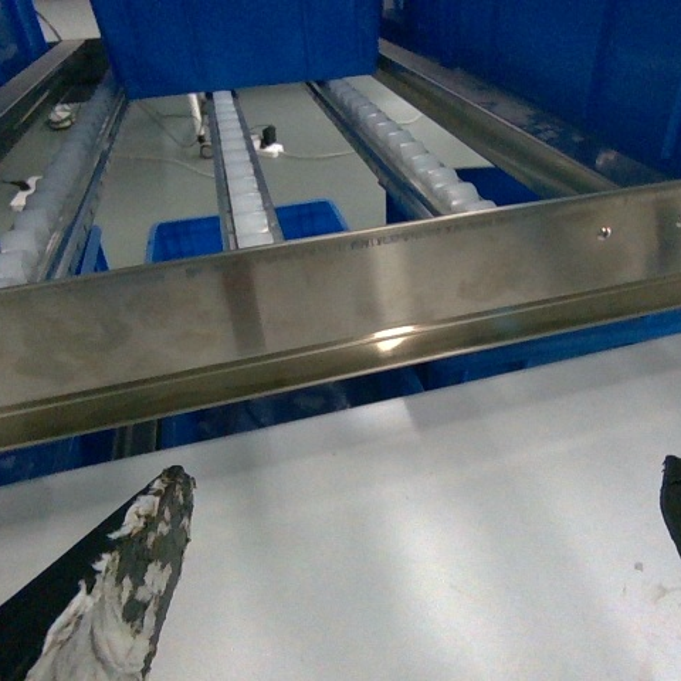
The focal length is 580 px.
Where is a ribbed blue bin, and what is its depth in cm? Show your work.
Pixel: (168, 46)
Edge pixels: (107, 48), (376, 48)
Size in the image = 376 - 107 = 269 px
True size: about 31.4 cm
Distance = focal length * true size / size in the image = 580 * 31.4 / 269 = 67.7 cm
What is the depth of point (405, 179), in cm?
47.3
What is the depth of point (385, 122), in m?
0.565
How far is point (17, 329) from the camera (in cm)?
26.8
